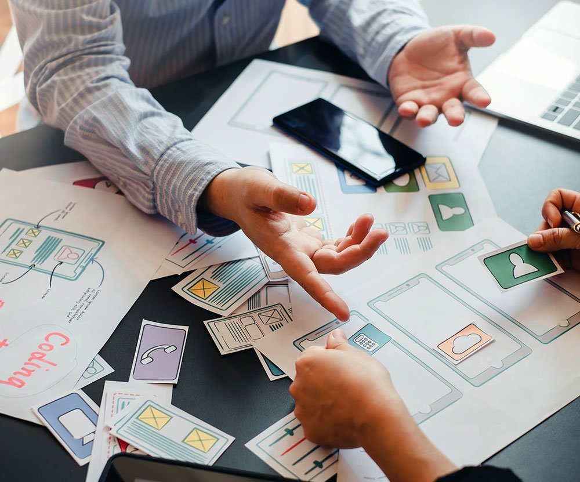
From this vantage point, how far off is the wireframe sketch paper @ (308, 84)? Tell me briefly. Maybe 93.8 cm.
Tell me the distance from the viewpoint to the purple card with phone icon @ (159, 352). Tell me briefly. 66.0 cm, roughly.
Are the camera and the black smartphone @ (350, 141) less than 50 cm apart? Nope.
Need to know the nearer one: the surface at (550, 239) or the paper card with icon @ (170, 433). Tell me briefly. The paper card with icon @ (170, 433), it seems.
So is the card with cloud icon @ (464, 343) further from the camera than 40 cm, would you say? Yep.
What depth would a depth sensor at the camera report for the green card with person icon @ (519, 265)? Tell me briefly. Depth: 71.2 cm.
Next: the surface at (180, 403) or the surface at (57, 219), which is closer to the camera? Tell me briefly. The surface at (180, 403), it seems.
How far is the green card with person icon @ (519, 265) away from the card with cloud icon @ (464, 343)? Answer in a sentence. They're about 9.2 cm apart.
